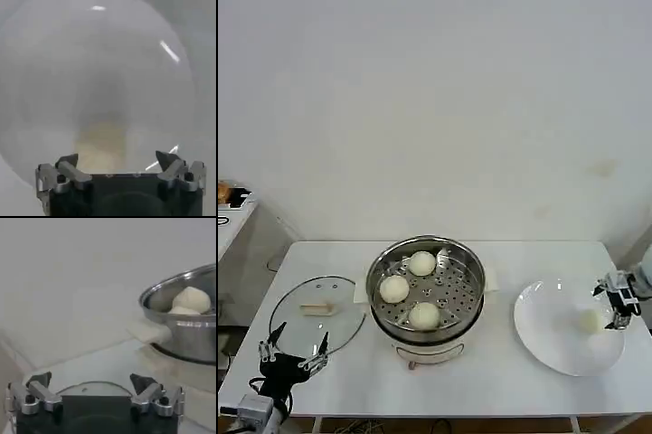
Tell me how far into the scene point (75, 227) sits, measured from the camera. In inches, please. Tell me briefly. That's 24.1 inches.
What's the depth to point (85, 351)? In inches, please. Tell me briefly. About 28.8 inches from the camera.
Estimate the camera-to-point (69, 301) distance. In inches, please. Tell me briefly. Looks like 26.5 inches.
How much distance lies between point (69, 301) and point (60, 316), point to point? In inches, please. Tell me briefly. My estimate is 2.3 inches.
